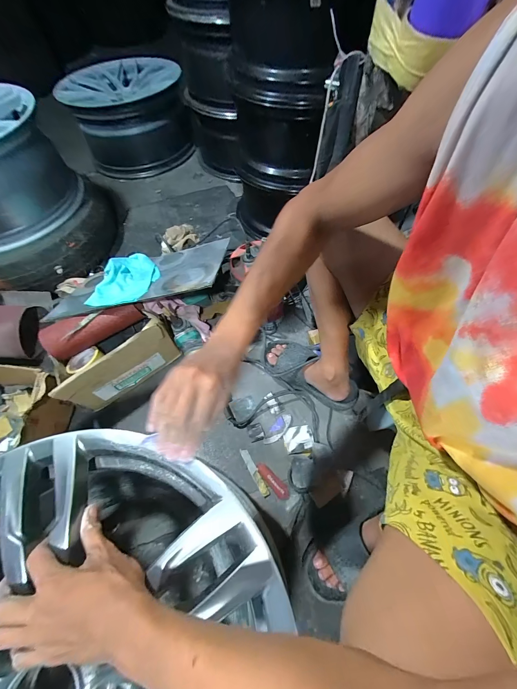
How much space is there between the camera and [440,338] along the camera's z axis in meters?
0.30

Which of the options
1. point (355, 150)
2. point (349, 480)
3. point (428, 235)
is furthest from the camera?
point (349, 480)

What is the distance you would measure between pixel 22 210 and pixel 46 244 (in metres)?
0.10

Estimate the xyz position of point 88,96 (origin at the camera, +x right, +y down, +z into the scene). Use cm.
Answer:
(-73.7, -108.0, 118.8)

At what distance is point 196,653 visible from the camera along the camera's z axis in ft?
0.63

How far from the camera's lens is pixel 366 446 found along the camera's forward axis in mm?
679

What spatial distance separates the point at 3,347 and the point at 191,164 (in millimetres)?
1071

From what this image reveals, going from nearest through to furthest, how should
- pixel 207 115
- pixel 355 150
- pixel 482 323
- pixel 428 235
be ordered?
pixel 482 323
pixel 428 235
pixel 355 150
pixel 207 115

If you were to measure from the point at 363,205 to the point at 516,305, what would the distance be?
0.19 meters

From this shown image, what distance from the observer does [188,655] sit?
0.642 ft

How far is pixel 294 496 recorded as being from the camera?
619mm

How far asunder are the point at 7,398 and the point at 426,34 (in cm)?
110.0

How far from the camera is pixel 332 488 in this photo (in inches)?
24.24

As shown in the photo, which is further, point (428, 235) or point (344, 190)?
point (344, 190)

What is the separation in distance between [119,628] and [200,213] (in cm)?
123.6

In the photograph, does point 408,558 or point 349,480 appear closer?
point 408,558

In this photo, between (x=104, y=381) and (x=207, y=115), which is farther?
(x=207, y=115)

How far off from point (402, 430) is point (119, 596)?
42.0 cm

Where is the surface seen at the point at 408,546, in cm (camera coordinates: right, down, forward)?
(15.3, 20.5, 27.8)

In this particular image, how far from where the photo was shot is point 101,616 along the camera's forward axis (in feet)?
0.78

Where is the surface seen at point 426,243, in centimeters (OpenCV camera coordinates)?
(15.7, -9.4, 25.5)

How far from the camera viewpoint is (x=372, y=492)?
1.990ft

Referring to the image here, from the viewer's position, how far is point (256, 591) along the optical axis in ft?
0.88
